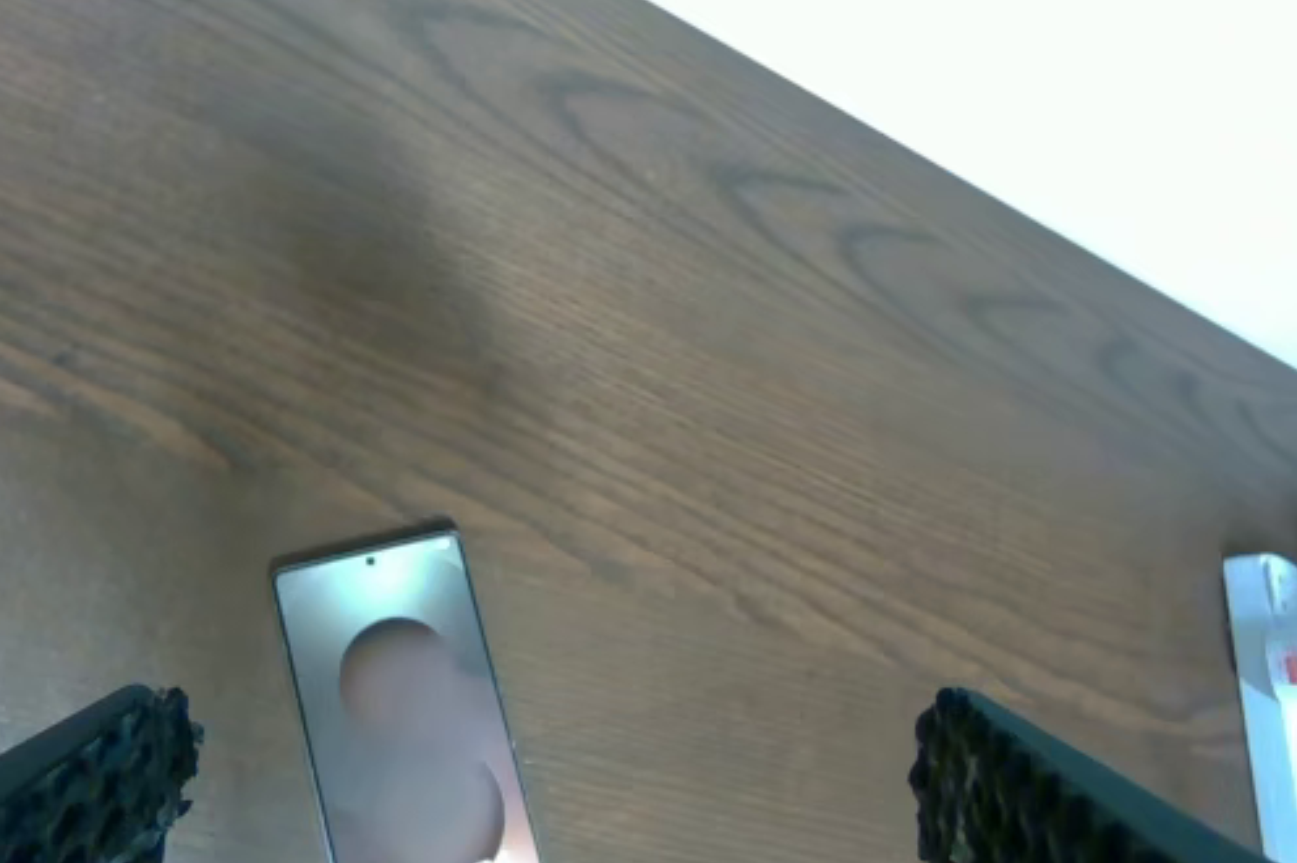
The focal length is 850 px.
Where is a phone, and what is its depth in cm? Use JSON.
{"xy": [388, 657], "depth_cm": 32.5}
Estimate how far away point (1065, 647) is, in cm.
50.4
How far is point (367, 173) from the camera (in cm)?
39.3
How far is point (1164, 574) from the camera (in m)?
0.565
